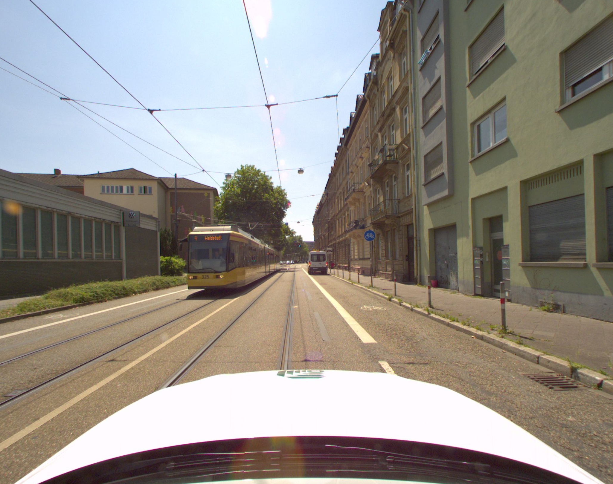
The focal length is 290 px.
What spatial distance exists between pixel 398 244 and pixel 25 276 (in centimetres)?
2041

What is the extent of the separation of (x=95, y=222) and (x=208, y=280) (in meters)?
12.3

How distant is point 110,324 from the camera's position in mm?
7235

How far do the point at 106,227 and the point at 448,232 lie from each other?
879 inches

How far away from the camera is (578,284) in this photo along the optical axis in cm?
686

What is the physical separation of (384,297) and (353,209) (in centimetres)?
2104

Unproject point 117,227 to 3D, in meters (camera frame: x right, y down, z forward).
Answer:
(-14.61, -1.10, 22.01)

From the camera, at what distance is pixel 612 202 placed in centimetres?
637

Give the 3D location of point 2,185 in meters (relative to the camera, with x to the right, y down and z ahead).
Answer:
(-14.20, -2.61, 13.26)

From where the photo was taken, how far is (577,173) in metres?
7.15

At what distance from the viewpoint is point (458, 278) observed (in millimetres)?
11764

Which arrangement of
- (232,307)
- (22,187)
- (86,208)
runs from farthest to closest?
(86,208) > (22,187) > (232,307)

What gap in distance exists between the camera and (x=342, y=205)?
39.6 meters

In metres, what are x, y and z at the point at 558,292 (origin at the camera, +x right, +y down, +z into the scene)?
(6.22, 1.26, 7.35)

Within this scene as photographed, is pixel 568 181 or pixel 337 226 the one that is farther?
pixel 337 226

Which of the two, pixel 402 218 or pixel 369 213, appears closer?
pixel 402 218

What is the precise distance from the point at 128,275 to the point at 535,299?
25.4 metres

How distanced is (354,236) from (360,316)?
2144 cm

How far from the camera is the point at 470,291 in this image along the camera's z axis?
11.0m

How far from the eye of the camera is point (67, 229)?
1695 centimetres

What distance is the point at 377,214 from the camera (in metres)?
23.0

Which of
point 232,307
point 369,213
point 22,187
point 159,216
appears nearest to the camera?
point 232,307

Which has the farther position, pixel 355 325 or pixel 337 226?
pixel 337 226
